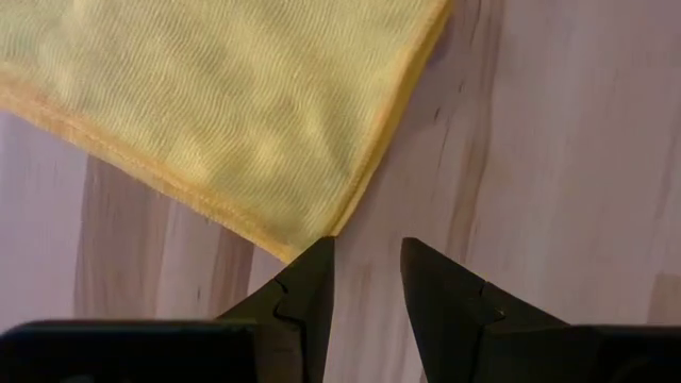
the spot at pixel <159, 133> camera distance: 4.6 inches
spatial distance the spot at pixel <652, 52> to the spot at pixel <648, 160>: 1.8 inches
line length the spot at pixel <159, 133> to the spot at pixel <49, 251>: 4.1 inches
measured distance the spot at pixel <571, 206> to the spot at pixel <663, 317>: 2.5 inches
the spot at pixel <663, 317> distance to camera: 5.9 inches
